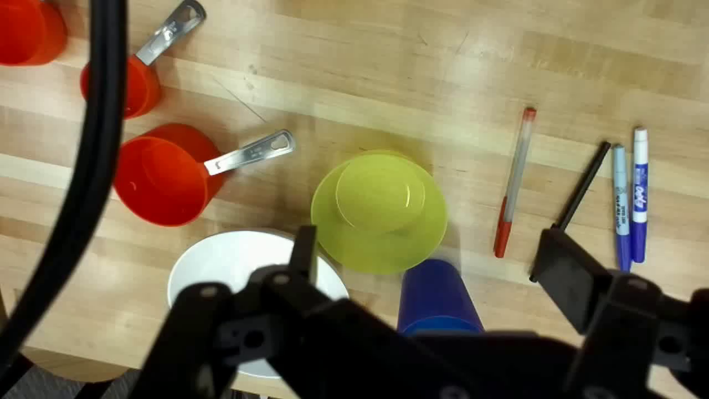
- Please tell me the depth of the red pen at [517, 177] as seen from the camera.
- around 375 mm
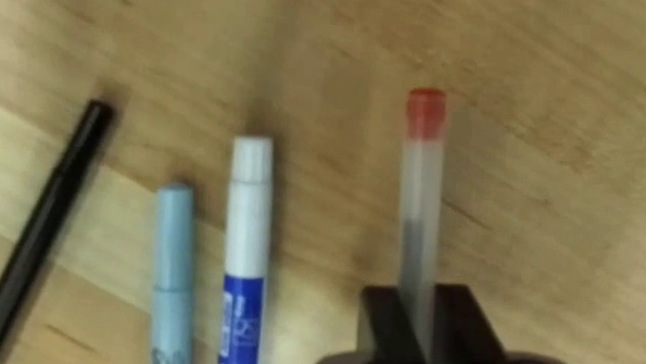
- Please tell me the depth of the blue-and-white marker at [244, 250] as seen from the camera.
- around 175 mm
